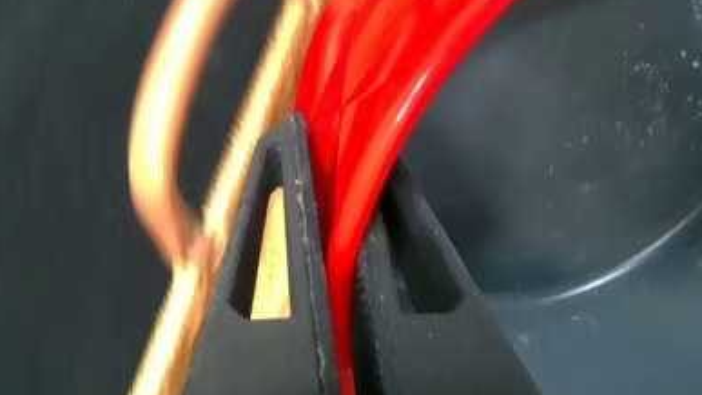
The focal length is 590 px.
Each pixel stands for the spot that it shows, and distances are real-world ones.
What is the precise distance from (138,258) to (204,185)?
4.4 cm

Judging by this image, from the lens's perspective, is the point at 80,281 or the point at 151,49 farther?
the point at 151,49

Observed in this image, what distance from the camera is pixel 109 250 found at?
25.5cm

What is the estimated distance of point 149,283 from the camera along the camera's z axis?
0.255m

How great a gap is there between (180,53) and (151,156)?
29 mm

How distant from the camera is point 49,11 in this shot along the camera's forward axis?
26.7 centimetres

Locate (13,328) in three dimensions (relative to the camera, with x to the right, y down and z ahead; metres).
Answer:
(-0.147, 0.058, 0.241)

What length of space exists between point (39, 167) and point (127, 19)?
0.278ft

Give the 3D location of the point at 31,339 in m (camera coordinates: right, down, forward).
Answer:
(-0.138, 0.062, 0.242)

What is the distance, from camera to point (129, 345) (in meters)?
0.249

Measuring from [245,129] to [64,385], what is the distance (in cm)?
14.0

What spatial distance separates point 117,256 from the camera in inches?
10.03

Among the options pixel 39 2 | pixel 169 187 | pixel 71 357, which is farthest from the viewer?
pixel 39 2

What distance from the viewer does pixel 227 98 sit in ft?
0.909

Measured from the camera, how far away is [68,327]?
0.246m

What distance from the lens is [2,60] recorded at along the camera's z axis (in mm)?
260

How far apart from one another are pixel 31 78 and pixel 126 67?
4.6 cm

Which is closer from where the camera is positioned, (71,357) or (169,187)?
(169,187)

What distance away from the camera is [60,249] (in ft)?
0.822

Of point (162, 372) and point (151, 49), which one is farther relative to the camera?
point (151, 49)

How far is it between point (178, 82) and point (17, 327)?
0.529 ft

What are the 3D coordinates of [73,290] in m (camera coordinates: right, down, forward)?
(-0.123, 0.042, 0.249)

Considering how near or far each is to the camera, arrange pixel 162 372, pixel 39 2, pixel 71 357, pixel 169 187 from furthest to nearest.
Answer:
1. pixel 39 2
2. pixel 71 357
3. pixel 162 372
4. pixel 169 187
